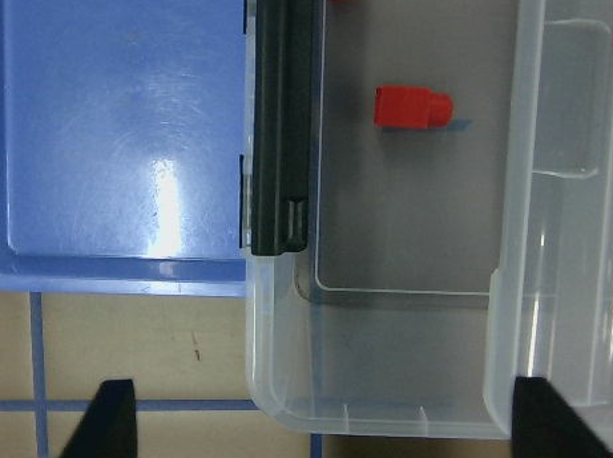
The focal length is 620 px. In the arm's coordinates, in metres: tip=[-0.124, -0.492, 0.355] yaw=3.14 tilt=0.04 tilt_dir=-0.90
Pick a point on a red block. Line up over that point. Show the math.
Red block: at (412, 108)
Spot straight below the gripper: (310, 240)
Offset right in the picture ≈ 0.081 m
Offset up in the picture ≈ 0.075 m
Picture right, in the arm's axes = (cos(yaw), sin(yaw)) = (cos(3.14), sin(3.14)) = (-1.000, 0.002)
Picture up, in the arm's axes = (-sin(yaw), cos(yaw)) = (-0.002, -1.000)
Move = offset right × picture right + offset up × picture up = 0.081 × (-1.000, 0.002) + 0.075 × (-0.002, -1.000) = (-0.081, -0.075) m
New position = tip + move = (-0.124, -0.492) + (-0.081, -0.075) = (-0.205, -0.567) m
Distance to move = √((-0.081)² + (-0.075)²) = 0.110 m
Lined up before moving (within 0.02 m)? 0.110 ≥ 0.02, so no
